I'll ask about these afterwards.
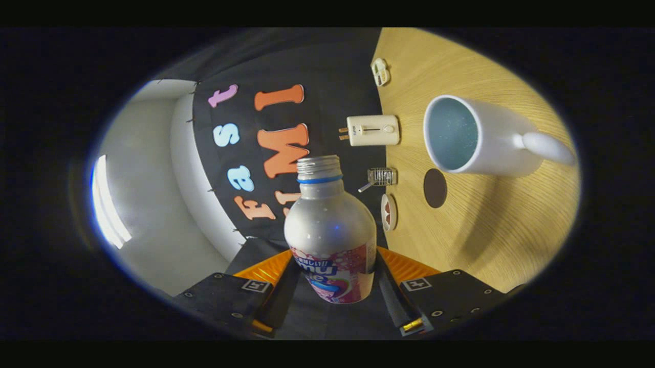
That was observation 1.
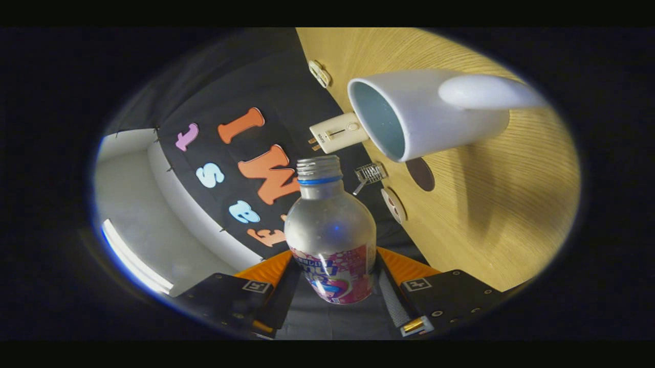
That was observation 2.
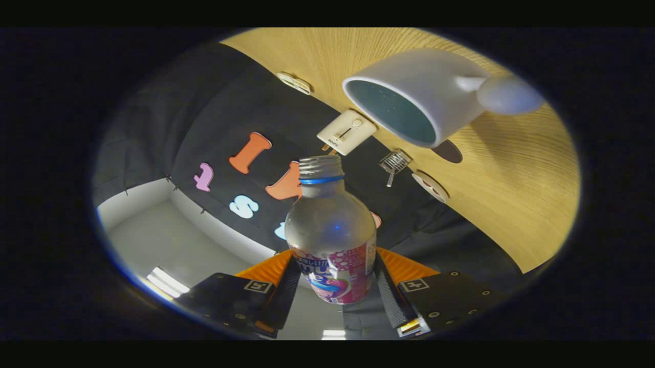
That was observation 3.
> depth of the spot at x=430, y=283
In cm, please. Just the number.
6.5
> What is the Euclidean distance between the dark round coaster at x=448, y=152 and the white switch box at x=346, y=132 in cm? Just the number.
30.7
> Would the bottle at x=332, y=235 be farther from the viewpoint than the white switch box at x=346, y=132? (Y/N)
N
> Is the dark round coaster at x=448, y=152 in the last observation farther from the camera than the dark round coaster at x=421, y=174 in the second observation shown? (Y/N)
N
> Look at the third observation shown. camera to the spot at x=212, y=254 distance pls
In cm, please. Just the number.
136.8
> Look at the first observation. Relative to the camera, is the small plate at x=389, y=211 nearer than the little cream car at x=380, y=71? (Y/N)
N
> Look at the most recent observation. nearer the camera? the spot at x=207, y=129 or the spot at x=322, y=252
spot at x=322, y=252
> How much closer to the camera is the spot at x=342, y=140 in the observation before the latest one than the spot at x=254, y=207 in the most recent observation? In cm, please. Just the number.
49.5
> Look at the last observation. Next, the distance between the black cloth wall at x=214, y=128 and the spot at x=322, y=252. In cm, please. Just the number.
100.0
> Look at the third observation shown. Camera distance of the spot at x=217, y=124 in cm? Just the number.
69.8
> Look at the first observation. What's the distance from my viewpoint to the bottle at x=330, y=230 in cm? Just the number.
9.5
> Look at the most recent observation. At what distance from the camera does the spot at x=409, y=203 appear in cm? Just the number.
112.8
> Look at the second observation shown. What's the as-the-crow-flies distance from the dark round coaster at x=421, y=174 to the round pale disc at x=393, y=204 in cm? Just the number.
35.2
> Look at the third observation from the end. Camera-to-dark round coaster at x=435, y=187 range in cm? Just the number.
30.9
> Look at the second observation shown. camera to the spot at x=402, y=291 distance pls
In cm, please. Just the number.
6.7
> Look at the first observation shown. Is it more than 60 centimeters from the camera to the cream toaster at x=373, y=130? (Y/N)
N
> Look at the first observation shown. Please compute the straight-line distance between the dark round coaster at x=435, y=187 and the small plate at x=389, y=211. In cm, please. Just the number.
41.1
